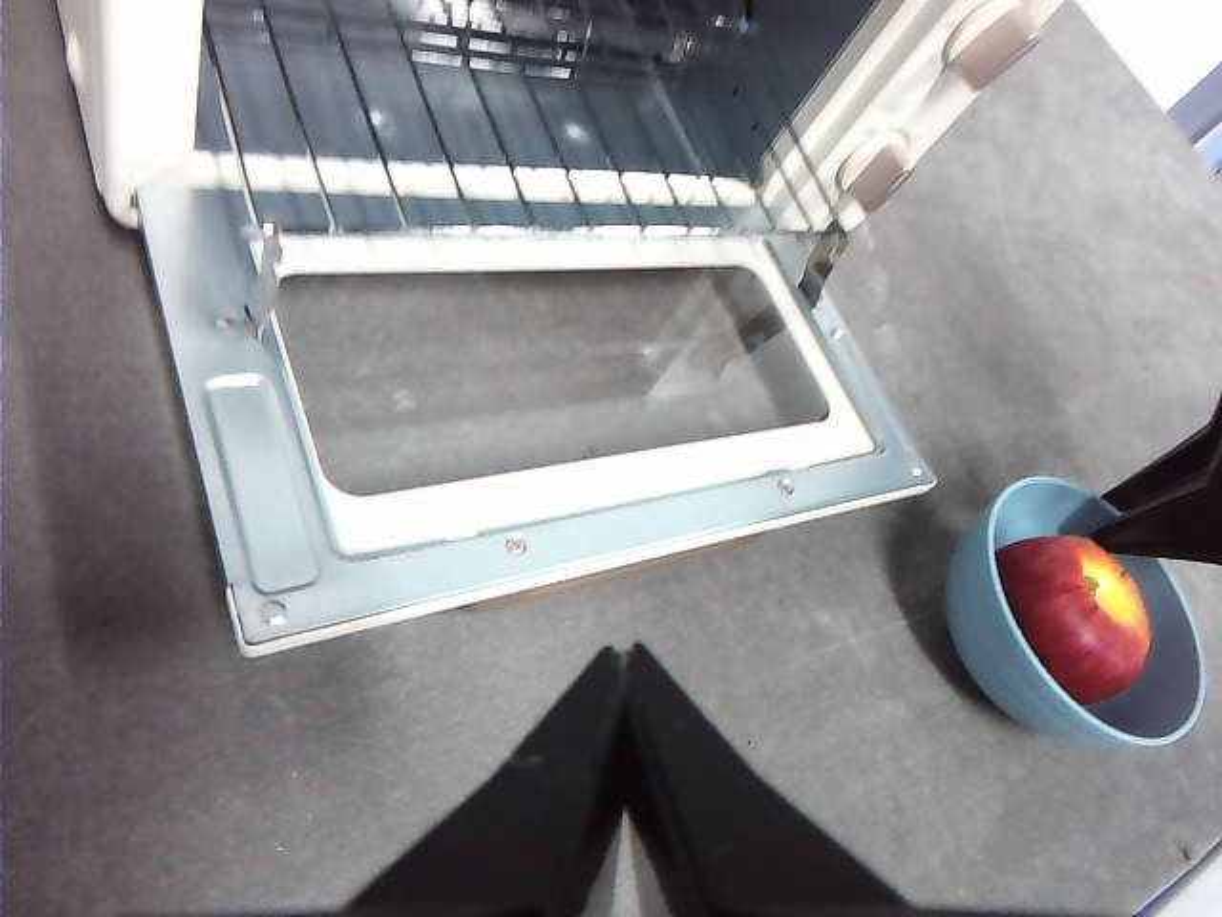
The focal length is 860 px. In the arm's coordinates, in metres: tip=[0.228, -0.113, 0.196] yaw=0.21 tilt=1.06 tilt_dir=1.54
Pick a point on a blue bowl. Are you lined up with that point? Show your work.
Blue bowl: pixel (1156, 707)
Where the gripper would land if it went straight down: (392, 908)
Gap right in the image ~ 0.301 m
Gap up in the image ~ 0.089 m
Image right, in the arm's axes = (cos(yaw), sin(yaw)) = (cos(0.21), sin(0.21)) = (0.978, 0.208)
Image up, in the arm's axes = (-sin(yaw), cos(yaw)) = (-0.208, 0.978)
Move = gap right * image right + gap up * image up = 0.301 * (0.978, 0.208) + 0.089 * (-0.208, 0.978) = (0.276, 0.150) m
Target = tip + move = (0.228, -0.113) + (0.276, 0.150) = (0.504, 0.037) m
Distance to move = sqrt(0.276**2 + 0.150**2) = 0.314 m
Lined up (within 0.02 m)? 0.314 >= 0.02, so no
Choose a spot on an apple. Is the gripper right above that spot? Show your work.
Apple: pixel (1075, 600)
Where the gripper would land if it went straight down: (392, 908)
Gap right in the image ~ 0.250 m
Gap up in the image ~ 0.121 m
Image right, in the arm's axes = (cos(yaw), sin(yaw)) = (cos(0.21), sin(0.21)) = (0.978, 0.208)
Image up, in the arm's axes = (-sin(yaw), cos(yaw)) = (-0.208, 0.978)
Move = gap right * image right + gap up * image up = 0.250 * (0.978, 0.208) + 0.121 * (-0.208, 0.978) = (0.219, 0.170) m
Target = tip + move = (0.228, -0.113) + (0.219, 0.170) = (0.447, 0.057) m
Distance to move = sqrt(0.219**2 + 0.170**2) = 0.277 m
Lined up (within 0.02 m)? 0.277 >= 0.02, so no
